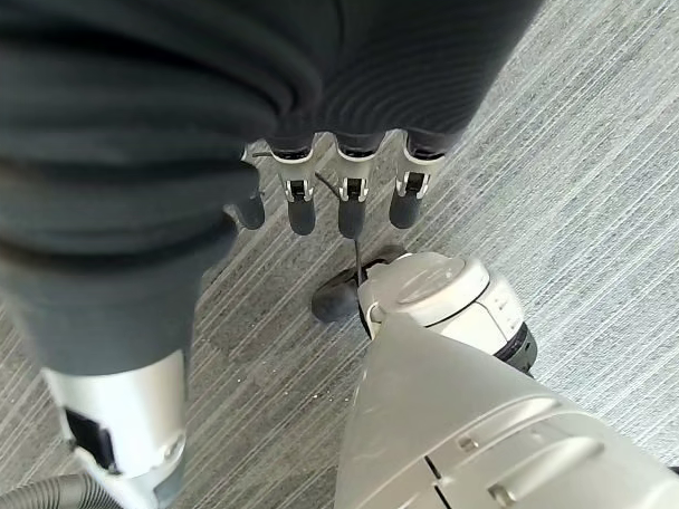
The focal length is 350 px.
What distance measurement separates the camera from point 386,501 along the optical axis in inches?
5.20

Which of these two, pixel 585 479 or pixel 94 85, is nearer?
pixel 94 85

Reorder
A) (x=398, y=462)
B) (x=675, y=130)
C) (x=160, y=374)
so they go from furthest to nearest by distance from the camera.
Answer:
(x=675, y=130), (x=398, y=462), (x=160, y=374)

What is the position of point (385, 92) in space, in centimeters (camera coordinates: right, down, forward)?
(1.0, -3.7, 8.5)

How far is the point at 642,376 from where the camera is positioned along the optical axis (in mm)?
609

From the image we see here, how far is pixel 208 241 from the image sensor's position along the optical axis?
0.069 meters

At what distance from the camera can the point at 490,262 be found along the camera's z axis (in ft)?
1.963

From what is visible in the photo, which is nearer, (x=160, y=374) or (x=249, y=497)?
(x=160, y=374)

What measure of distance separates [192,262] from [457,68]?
0.070 meters

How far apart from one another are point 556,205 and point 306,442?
59.4 centimetres

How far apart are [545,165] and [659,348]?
14.14 inches

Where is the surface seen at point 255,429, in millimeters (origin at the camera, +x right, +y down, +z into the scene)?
(-162, 336, 652)

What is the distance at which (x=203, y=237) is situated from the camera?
0.223 feet

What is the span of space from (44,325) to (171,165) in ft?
0.116

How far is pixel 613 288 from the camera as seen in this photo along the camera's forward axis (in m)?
0.594

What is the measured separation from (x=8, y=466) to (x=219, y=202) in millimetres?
1019

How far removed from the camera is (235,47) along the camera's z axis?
5.7 cm

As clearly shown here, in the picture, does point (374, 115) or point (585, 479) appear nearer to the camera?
point (374, 115)

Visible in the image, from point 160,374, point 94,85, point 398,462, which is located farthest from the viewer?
point 398,462

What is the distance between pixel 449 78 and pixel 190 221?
0.212 feet

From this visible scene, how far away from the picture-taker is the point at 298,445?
0.652 m

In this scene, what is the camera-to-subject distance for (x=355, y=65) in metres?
0.077

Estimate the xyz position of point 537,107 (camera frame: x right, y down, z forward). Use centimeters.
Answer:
(29.5, -21.8, 56.6)
